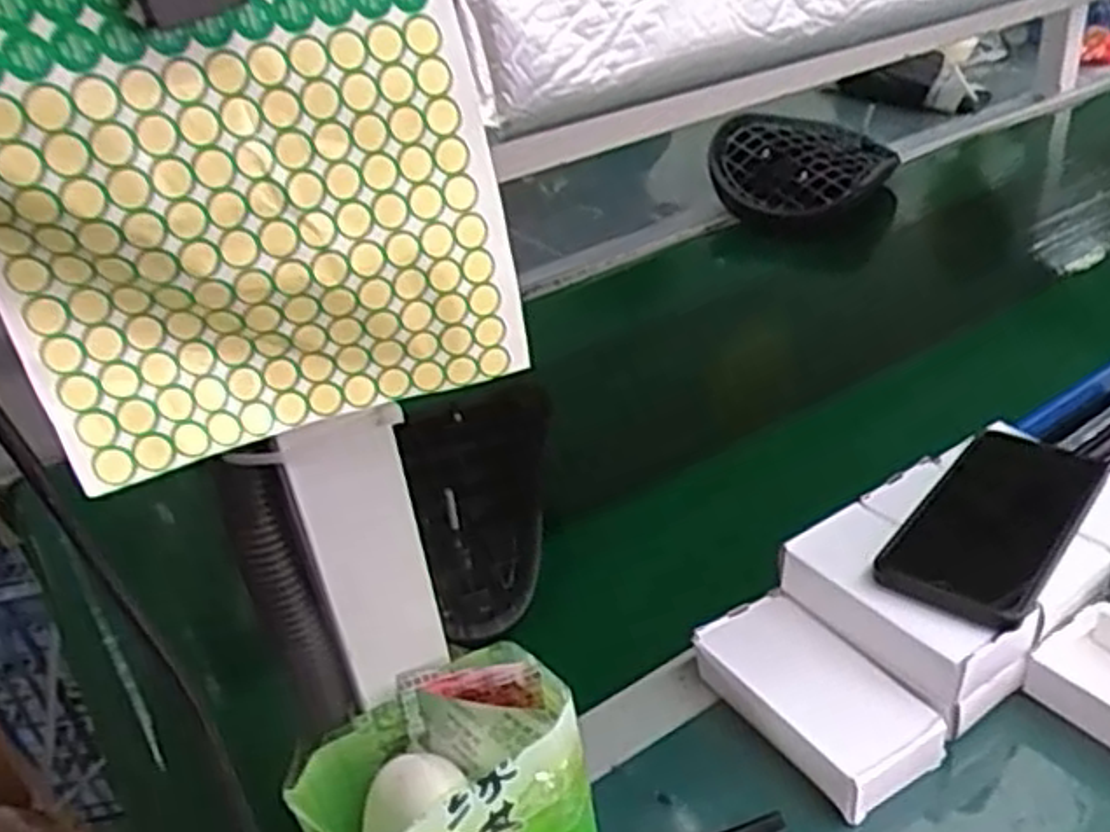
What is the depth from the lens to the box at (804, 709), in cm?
52.8
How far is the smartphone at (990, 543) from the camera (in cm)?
55.5
